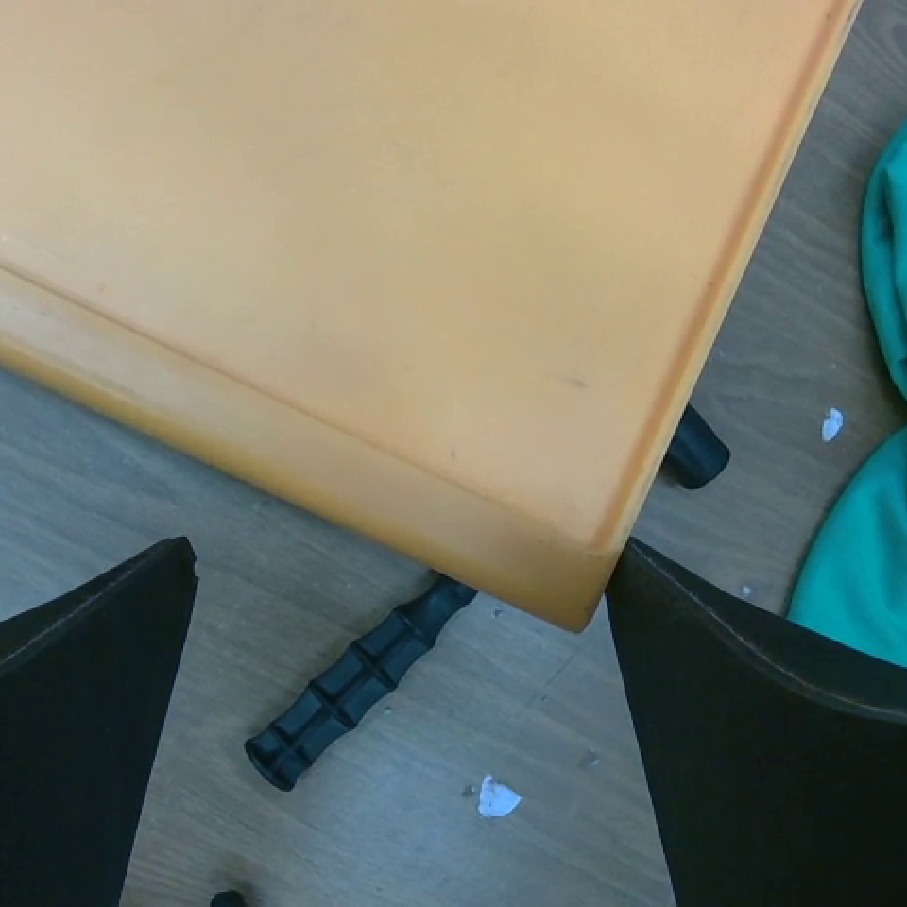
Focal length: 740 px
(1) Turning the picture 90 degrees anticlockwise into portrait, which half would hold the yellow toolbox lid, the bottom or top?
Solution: bottom
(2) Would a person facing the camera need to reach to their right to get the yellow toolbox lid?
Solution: yes
